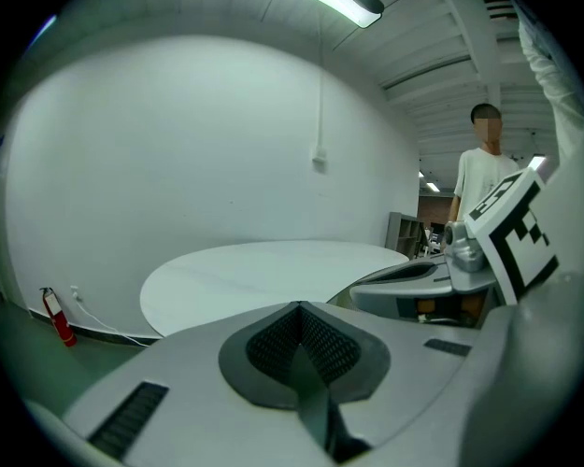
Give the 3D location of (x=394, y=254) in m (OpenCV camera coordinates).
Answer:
(0.596, 0.123, 0.704)

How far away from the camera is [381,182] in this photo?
119.4 cm

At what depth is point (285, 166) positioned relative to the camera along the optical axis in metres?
0.799

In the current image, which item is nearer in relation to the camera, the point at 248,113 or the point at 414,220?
the point at 248,113

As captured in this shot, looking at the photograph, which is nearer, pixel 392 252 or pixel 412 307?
pixel 412 307

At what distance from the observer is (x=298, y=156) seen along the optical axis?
818mm

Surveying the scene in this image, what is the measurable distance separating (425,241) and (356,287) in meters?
1.890

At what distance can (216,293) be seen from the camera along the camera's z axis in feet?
0.968

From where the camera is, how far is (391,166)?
1.240 m

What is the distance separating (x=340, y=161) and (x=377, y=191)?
1.693ft

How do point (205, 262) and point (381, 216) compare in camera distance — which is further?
point (381, 216)

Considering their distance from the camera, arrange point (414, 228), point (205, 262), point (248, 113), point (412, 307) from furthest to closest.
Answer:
point (414, 228), point (248, 113), point (205, 262), point (412, 307)

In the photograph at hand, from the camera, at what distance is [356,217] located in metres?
1.109

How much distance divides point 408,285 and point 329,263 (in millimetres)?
457

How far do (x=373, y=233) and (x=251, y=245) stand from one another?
3.702 feet

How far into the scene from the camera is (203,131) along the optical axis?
57.6 cm

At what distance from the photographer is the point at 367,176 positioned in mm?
1098

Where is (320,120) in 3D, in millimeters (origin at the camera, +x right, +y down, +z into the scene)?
(193, -803, 824)

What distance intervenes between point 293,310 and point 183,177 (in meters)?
0.810

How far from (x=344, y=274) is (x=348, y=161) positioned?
3.040ft

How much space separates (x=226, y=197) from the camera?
698 mm

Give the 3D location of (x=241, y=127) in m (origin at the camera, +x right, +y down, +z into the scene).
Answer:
(-0.283, -0.587, 0.651)

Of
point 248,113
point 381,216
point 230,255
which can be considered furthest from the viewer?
point 381,216
